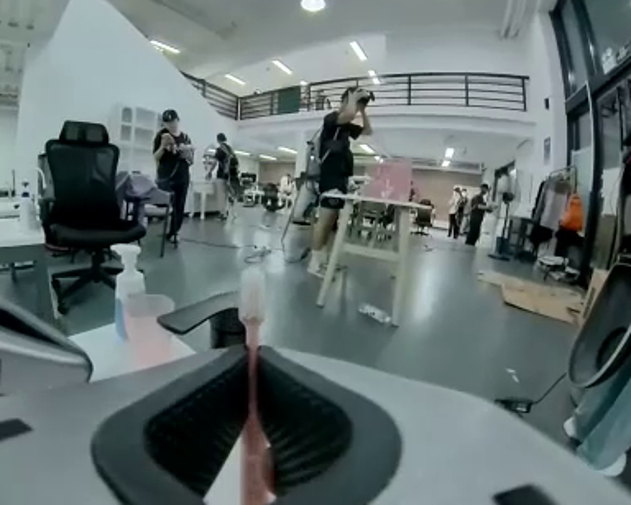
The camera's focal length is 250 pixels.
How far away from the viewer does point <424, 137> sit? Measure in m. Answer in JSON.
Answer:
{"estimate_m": 5.43}
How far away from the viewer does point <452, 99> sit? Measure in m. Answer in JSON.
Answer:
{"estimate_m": 4.59}
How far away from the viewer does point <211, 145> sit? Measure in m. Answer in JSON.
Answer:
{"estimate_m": 4.66}
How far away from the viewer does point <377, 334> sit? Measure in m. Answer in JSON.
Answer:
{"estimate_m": 1.47}
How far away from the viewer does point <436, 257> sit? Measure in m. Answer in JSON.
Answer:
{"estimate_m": 3.68}
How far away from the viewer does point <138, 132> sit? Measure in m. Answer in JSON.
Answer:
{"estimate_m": 2.89}
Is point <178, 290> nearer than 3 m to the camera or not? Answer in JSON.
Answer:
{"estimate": true}
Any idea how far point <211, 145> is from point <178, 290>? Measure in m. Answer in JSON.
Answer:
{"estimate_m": 4.24}
